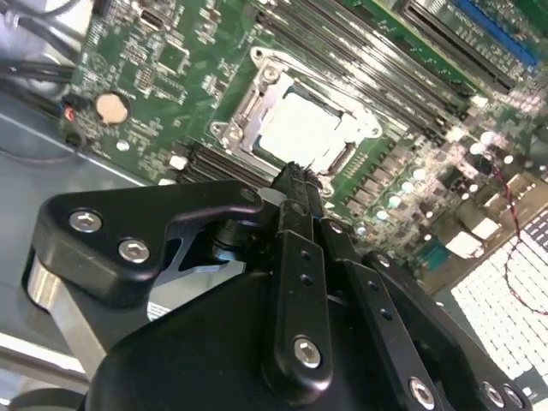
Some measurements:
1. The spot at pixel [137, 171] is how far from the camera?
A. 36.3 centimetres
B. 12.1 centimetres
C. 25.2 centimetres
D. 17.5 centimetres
C. 25.2 centimetres
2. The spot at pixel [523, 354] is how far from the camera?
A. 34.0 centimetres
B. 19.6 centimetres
B. 19.6 centimetres
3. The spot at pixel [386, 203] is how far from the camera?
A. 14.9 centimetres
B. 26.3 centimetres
B. 26.3 centimetres
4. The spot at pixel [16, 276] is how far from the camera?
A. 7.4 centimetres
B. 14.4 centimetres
B. 14.4 centimetres
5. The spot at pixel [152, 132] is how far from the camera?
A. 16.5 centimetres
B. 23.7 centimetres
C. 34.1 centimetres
B. 23.7 centimetres
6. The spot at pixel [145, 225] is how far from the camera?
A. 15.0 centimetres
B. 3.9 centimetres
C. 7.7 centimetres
C. 7.7 centimetres
